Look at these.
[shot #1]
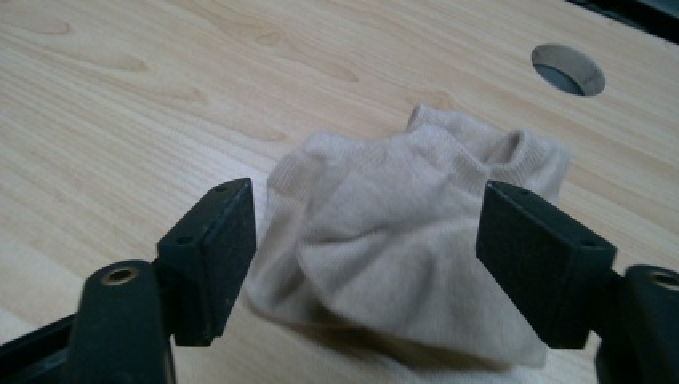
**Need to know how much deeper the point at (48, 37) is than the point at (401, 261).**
Approx. 66 millimetres

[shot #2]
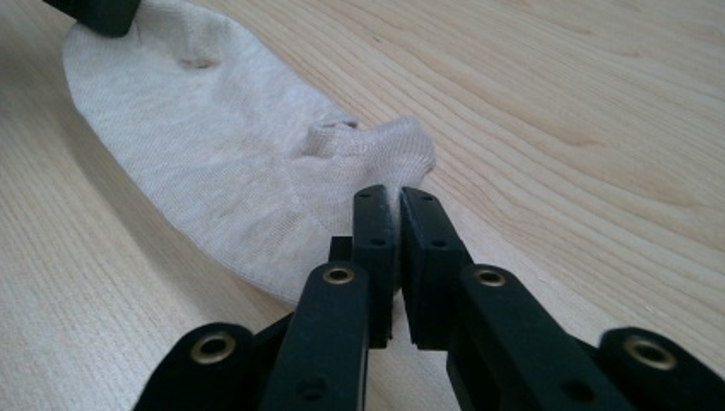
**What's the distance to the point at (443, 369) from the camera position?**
Approx. 124 millimetres

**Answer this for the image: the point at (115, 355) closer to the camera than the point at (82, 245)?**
Yes

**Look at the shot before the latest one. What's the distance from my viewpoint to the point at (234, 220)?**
Approx. 84 millimetres

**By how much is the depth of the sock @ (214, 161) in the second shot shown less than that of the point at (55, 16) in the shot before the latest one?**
47 millimetres

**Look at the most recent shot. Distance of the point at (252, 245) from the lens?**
Approx. 108 millimetres

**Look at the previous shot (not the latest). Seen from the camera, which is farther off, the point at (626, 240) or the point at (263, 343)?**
The point at (626, 240)

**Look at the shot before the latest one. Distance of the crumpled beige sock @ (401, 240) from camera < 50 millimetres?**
No

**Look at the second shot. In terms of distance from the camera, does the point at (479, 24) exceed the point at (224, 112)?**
Yes

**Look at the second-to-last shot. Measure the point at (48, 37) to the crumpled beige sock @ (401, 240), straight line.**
Approx. 208 millimetres

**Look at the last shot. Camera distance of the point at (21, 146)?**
Approx. 169 millimetres

